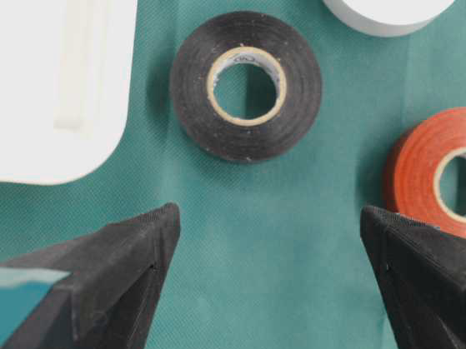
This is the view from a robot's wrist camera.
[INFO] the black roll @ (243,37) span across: 2.7 in
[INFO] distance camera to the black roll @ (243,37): 9.6 in
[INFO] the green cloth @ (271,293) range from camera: 10.2 in
